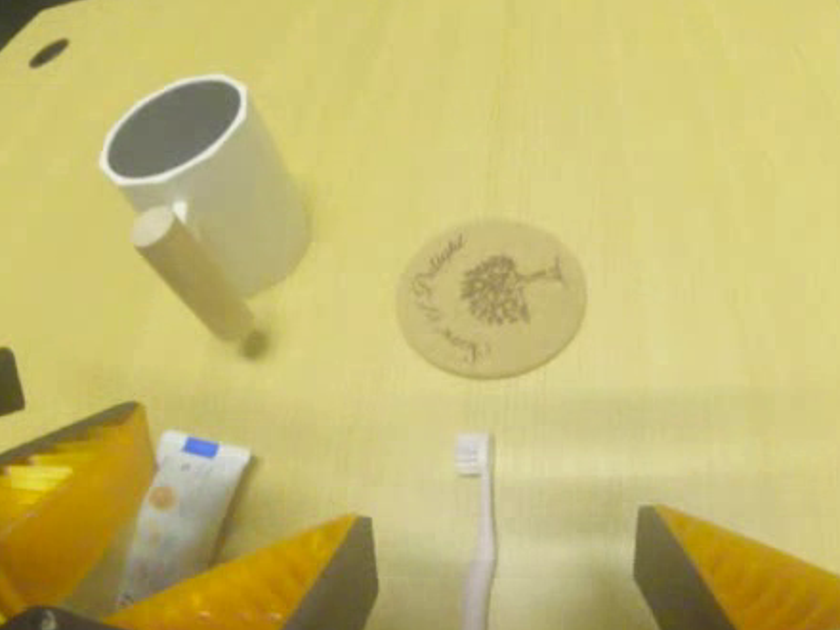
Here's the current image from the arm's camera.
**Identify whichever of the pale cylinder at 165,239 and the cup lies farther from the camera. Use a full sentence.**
Of the pair the pale cylinder at 165,239 and the cup, the one farther out is the cup.

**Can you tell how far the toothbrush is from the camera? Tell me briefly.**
The toothbrush lies at roughly 0.234 m from the camera.

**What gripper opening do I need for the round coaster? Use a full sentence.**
Side to side, the width of the round coaster is about 0.086 m.

